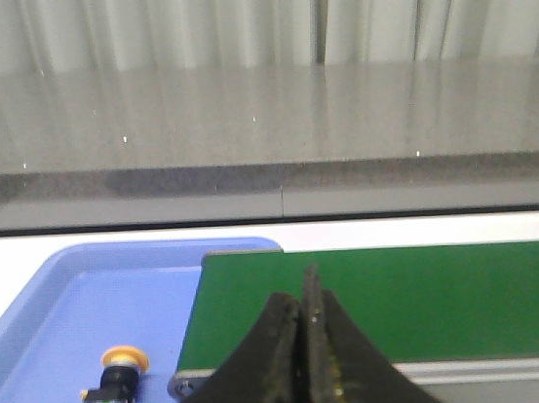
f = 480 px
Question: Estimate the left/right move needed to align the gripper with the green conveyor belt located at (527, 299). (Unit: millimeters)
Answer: 190 mm to the right

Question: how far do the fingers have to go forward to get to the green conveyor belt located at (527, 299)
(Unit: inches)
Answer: 9.7 in

